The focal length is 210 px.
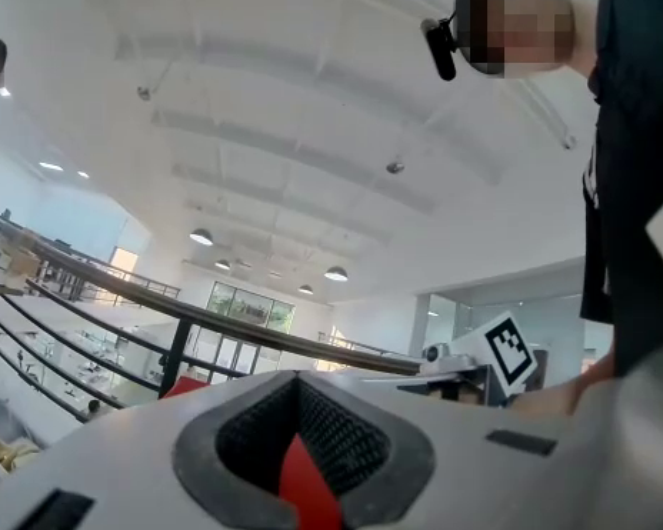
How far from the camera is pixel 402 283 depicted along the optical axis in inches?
182.86

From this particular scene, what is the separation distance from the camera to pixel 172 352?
765mm

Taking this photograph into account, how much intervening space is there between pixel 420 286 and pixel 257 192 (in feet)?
12.503

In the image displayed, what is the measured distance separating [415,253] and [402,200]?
113.8cm

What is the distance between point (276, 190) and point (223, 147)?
1.374 metres

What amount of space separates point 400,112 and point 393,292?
3.553m

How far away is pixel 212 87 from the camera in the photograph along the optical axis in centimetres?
218.9

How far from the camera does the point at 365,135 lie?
9.330 ft

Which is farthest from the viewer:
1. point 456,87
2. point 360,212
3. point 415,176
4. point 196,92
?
point 360,212

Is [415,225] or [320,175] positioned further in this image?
[415,225]

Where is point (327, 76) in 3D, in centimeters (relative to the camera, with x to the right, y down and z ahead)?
(4.4, -216.5, 202.4)

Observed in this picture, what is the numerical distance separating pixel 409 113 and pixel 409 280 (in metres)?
3.075

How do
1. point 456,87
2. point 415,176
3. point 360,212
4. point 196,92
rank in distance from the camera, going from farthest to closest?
point 360,212
point 415,176
point 196,92
point 456,87

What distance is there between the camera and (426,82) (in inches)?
75.39

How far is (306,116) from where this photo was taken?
8.781ft

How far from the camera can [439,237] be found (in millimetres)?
3909

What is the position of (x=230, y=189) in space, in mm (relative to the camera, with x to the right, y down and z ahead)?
(-2135, -1657, 4167)

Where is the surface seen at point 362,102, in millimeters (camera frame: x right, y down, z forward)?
(444, -1989, 2308)

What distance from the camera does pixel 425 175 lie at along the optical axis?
3325 millimetres

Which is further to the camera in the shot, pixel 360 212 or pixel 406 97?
pixel 360 212

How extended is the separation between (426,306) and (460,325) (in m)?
1.252

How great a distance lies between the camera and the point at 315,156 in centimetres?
340.7

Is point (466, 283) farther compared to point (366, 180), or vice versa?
point (366, 180)
